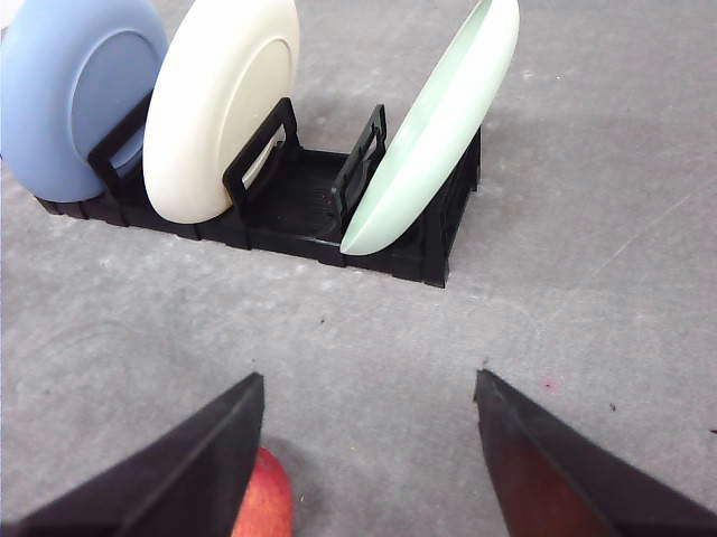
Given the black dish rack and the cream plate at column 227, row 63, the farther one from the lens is the black dish rack.
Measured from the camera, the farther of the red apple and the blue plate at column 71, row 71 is the blue plate.
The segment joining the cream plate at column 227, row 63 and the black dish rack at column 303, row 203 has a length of 15.0 cm.
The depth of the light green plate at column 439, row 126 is 25.2 cm.
